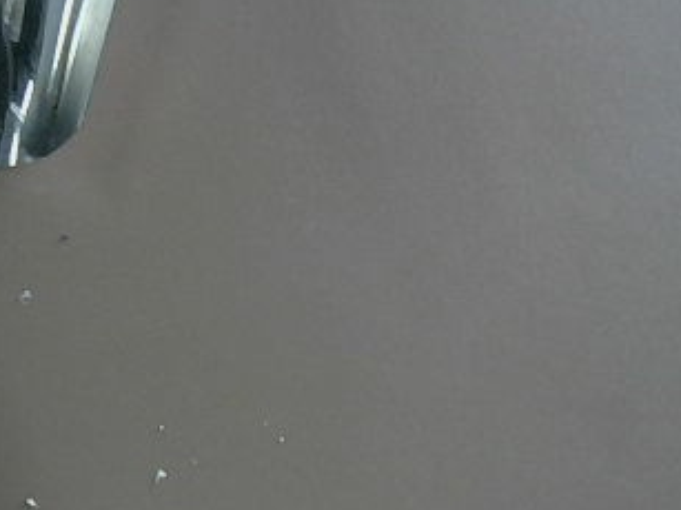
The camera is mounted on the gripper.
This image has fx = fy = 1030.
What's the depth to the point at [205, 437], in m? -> 0.308
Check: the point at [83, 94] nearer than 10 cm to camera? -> No.
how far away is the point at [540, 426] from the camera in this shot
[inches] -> 12.6
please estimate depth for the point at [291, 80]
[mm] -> 312
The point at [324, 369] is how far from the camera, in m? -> 0.312
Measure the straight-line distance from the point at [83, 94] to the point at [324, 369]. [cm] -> 10.7
